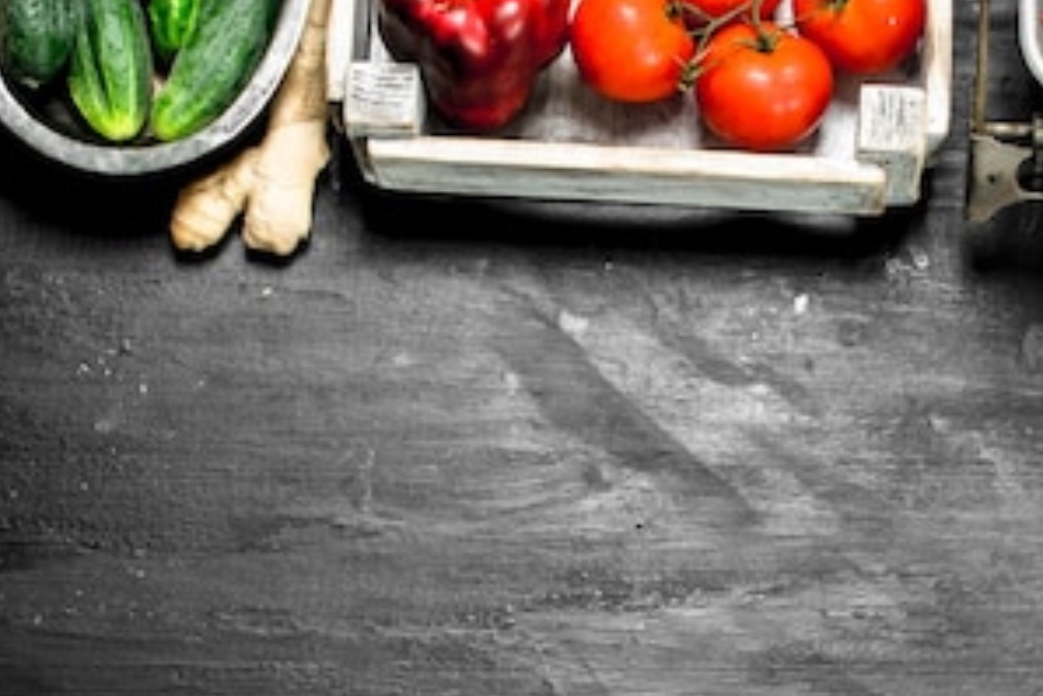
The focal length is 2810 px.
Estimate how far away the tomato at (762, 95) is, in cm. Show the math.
Edge pixels: (690, 86), (834, 86)
True span: about 10.7 cm
Span in the image = 834 - 690 = 144 px
Depth = focal length * true span / span in the image = 2810 * 10.7 / 144 = 208.8 cm
